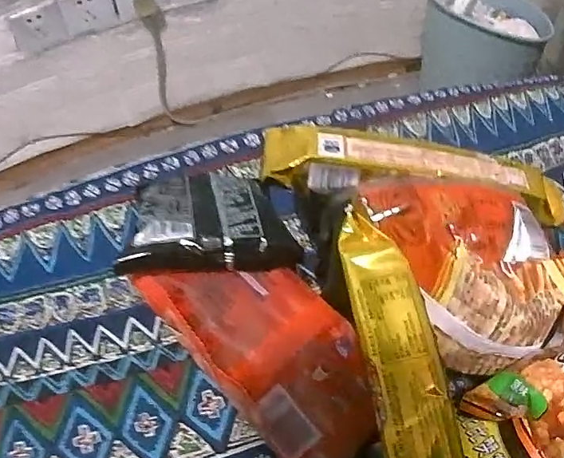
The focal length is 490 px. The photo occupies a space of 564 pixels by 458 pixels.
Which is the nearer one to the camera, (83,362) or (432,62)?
(83,362)

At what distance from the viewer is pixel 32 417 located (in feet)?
0.717

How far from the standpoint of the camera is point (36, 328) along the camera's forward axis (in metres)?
0.253

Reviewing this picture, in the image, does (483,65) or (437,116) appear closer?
(437,116)

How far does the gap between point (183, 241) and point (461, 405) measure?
15.2cm

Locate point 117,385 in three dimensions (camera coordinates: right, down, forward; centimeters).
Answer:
(-8.9, 8.3, 24.4)

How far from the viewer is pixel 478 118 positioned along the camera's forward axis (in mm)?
384

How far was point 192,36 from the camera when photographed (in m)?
0.821

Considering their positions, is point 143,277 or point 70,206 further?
point 70,206

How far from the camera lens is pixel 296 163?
1.032ft

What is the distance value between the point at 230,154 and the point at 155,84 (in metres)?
0.601

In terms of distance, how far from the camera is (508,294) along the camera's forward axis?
0.698 ft

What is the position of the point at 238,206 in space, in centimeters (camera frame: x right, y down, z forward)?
(-2.3, -1.2, 26.4)

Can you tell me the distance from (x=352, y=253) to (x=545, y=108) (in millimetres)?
310

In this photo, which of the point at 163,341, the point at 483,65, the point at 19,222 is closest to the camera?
the point at 163,341

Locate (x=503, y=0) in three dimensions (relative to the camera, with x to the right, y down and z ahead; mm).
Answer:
(429, -465, 807)

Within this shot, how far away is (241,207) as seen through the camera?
0.264 m

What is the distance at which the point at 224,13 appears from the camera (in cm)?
80.9

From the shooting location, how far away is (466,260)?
0.710ft

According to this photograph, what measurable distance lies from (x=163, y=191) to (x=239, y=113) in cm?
71.2

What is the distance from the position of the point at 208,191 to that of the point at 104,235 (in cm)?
7.9

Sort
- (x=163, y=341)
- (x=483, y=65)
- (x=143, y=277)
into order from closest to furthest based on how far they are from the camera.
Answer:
(x=143, y=277) < (x=163, y=341) < (x=483, y=65)

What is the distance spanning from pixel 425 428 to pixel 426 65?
841mm
